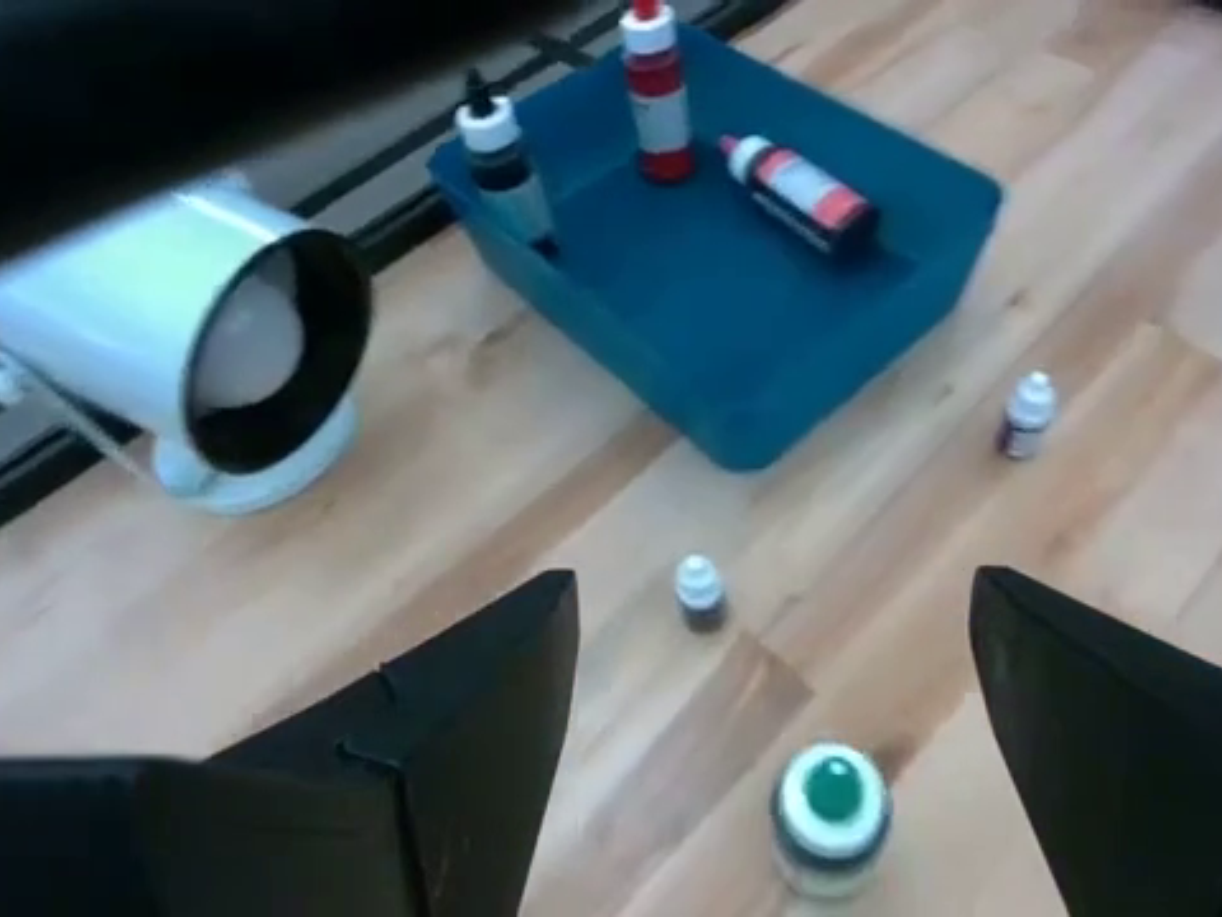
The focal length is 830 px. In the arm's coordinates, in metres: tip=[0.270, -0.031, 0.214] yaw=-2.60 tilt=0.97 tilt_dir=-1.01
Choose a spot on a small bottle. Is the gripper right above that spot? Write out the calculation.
Small bottle: at (805, 199)
Spot straight below the gripper: (757, 892)
Gap right in the picture ≈ 0.040 m
Gap up in the picture ≈ 0.334 m
Picture right, in the arm's axes = (cos(yaw), sin(yaw)) = (cos(-2.60), sin(-2.60)) = (-0.857, -0.516)
Picture up, in the arm's axes = (-sin(yaw), cos(yaw)) = (0.516, -0.857)
Move = gap right × picture right + gap up × picture up = 0.040 × (-0.857, -0.516) + 0.334 × (0.516, -0.857) = (0.138, -0.307) m
Target = tip + move = (0.270, -0.031) + (0.138, -0.307) = (0.408, -0.338) m
Length of the move = √(0.138² + (-0.307)²) = 0.337 m
Lined up (within 0.02 m)? 0.337 ≥ 0.02, so no
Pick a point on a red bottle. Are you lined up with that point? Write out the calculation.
Red bottle: at (658, 90)
Spot straight below the gripper: (757, 892)
Gap right in the picture ≈ -0.040 m
Gap up in the picture ≈ 0.397 m
Picture right, in the arm's axes = (cos(yaw), sin(yaw)) = (cos(-2.60), sin(-2.60)) = (-0.857, -0.516)
Picture up, in the arm's axes = (-sin(yaw), cos(yaw)) = (0.516, -0.857)
Move = gap right × picture right + gap up × picture up = -0.040 × (-0.857, -0.516) + 0.397 × (0.516, -0.857) = (0.239, -0.320) m
Target = tip + move = (0.270, -0.031) + (0.239, -0.320) = (0.509, -0.351) m
Length of the move = √(0.239² + (-0.320)²) = 0.399 m
Lined up (within 0.02 m)? 0.399 ≥ 0.02, so no
